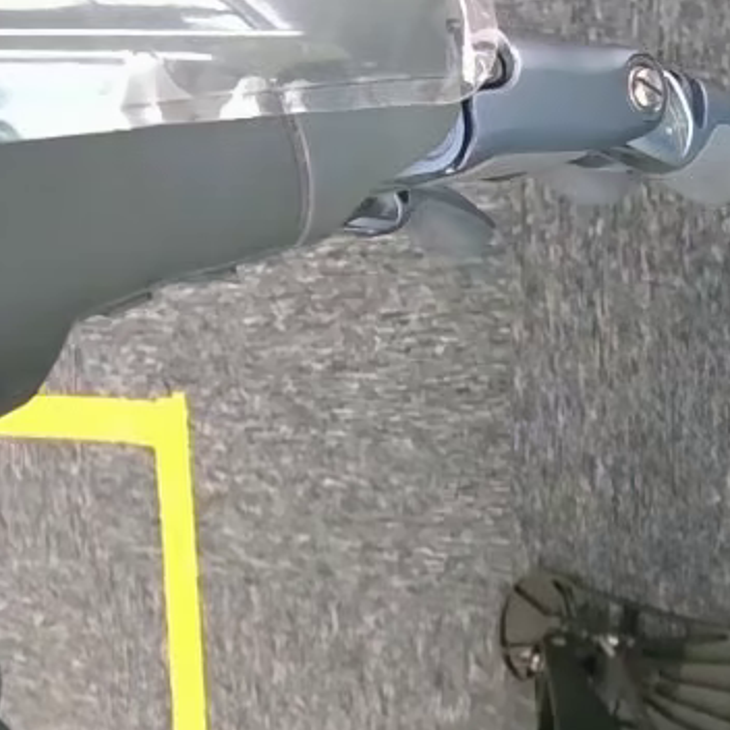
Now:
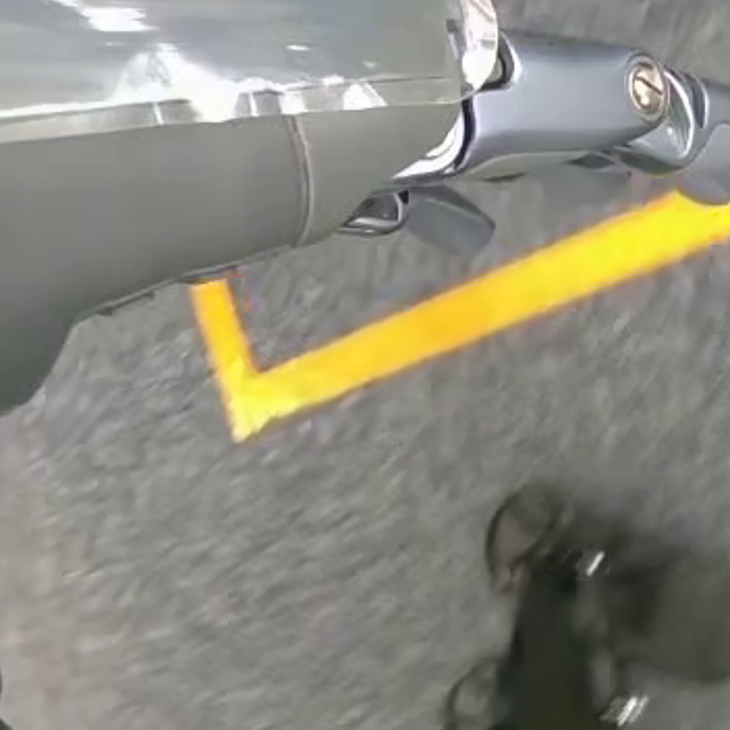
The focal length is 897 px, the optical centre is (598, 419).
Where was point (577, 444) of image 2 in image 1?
[584, 519]
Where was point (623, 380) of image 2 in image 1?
[622, 451]
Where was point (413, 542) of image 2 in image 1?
[429, 643]
